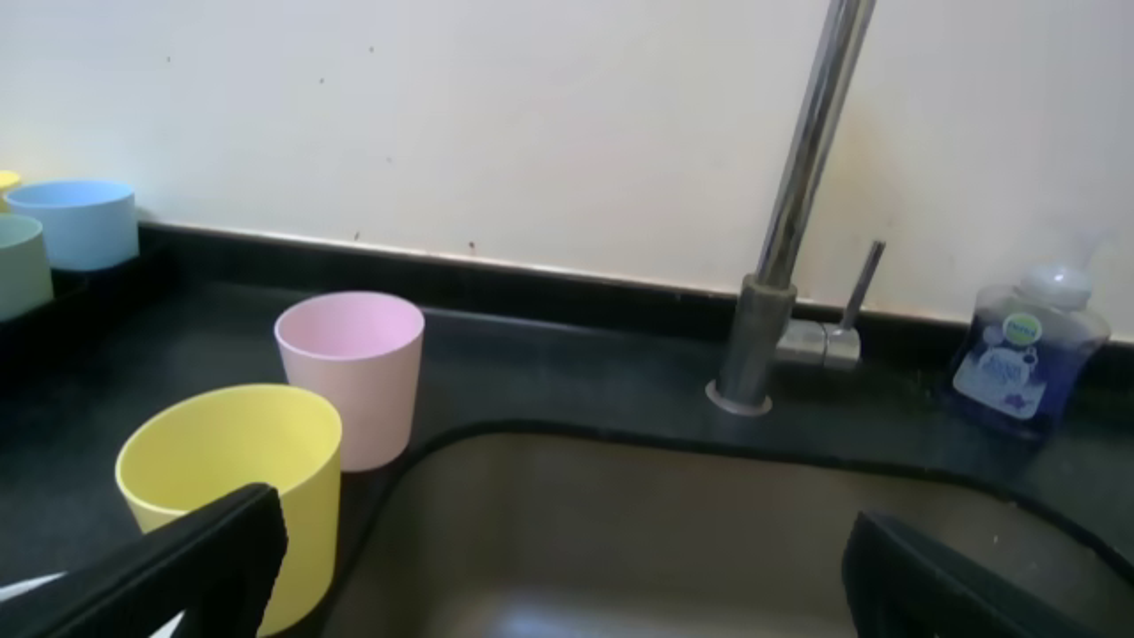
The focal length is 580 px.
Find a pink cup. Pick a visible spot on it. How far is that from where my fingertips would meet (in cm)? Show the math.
Where the fingertips would meet: pixel (566, 530), depth ≈ 9.7 cm
Pink cup: pixel (351, 374), depth ≈ 29.4 cm
Ahead = object depth - fingertip depth = 29.4 - 9.7 = 19.7 cm
Right of the fingertips ≈ -10.8 cm
Down from the fingertips ≈ -0.9 cm
Total distance = √(ahead² + right² + down²) = √(19.7² + (-10.8)² + (-0.9)²) = 22.5 cm
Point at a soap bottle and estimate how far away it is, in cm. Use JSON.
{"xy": [1026, 346], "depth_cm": 42.5}
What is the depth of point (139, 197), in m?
0.504
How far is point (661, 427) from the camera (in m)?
0.403
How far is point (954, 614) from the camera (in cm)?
7.2
